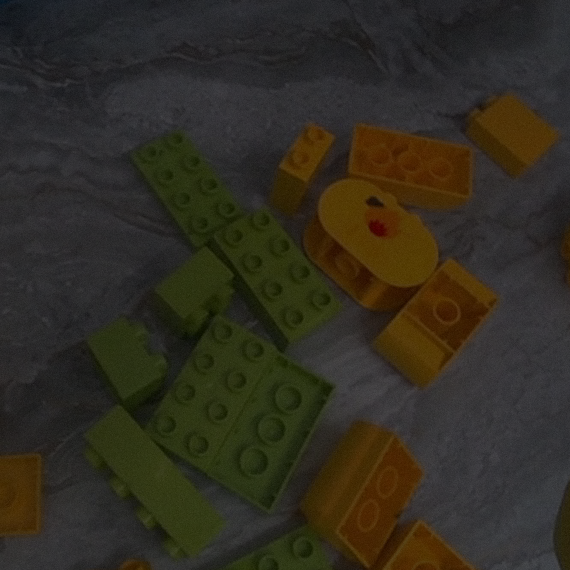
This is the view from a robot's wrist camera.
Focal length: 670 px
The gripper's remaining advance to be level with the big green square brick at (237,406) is 165 mm.
